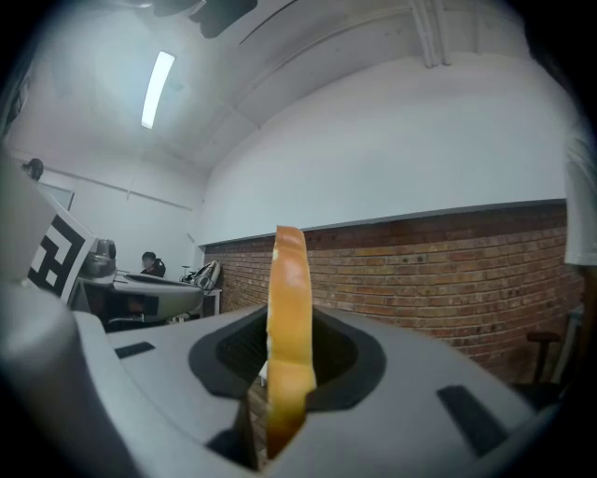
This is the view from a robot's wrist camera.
(1) need distance point (204, 345) to point (309, 202)
(A) 291 centimeters (B) 57 centimeters (C) 98 centimeters (D) 169 centimeters
Solution: C
(2) Find which of point (194, 230) and point (384, 169) lies farther from the camera.
(A) point (384, 169) (B) point (194, 230)
Solution: B
(3) Using depth, how far is point (308, 227) from point (384, 169)?
(A) 99 centimeters (B) 59 centimeters
Solution: B
(4) Is it more than 200 centimeters from the camera to point (309, 202)?
(A) No (B) Yes
Solution: A
(5) How much farther from the viewer is point (308, 227) than point (204, 345)?
(A) 9 centimeters (B) 19 centimeters (C) 41 centimeters (D) 89 centimeters
Solution: D
